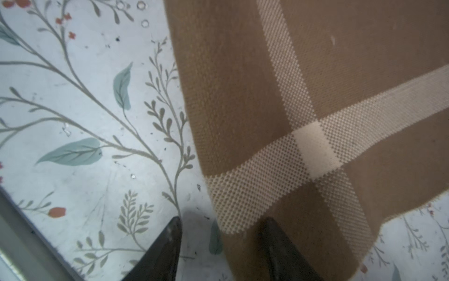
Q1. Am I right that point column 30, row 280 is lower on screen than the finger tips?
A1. Yes

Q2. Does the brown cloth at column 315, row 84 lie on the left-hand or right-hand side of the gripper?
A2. Right

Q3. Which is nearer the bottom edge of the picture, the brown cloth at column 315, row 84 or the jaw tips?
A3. The jaw tips

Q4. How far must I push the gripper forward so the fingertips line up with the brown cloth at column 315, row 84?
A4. About 5.4 cm

